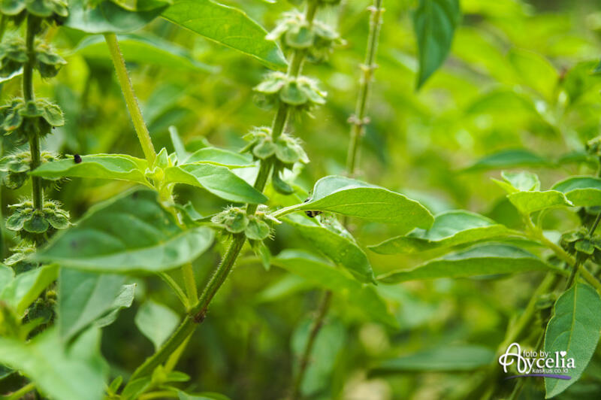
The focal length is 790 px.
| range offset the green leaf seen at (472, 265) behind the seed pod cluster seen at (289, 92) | 39mm |
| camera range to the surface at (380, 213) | 165mm |
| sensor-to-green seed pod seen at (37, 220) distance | 157mm |
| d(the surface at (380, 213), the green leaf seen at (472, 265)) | 35mm |
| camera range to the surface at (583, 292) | 173mm |
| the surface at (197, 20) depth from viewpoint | 162mm |
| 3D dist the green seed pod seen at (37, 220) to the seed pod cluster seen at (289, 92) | 57mm |
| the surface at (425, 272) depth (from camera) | 189mm |
